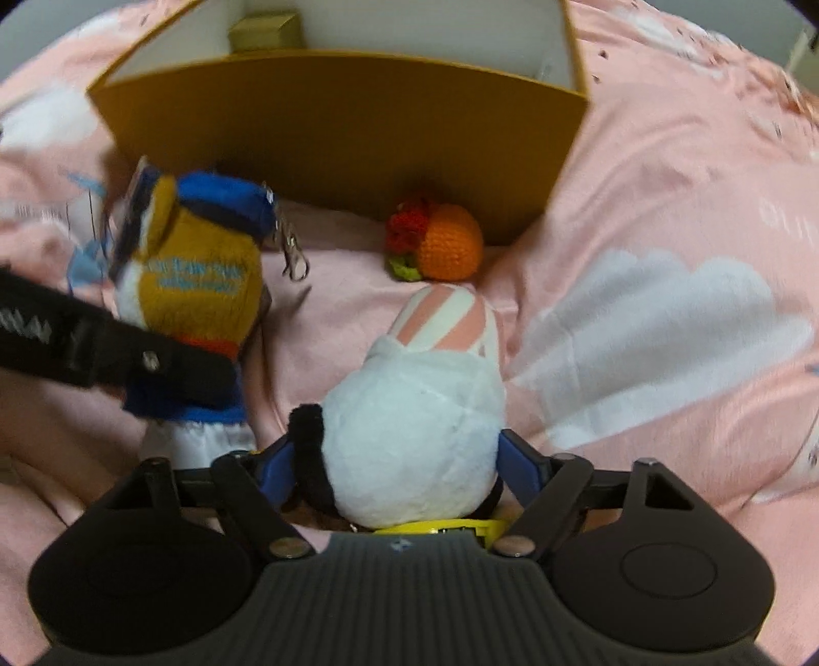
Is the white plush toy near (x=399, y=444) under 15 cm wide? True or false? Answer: true
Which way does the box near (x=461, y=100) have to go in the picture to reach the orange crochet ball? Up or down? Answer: down
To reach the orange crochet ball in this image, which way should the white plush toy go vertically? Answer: up
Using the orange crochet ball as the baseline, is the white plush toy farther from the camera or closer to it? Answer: closer
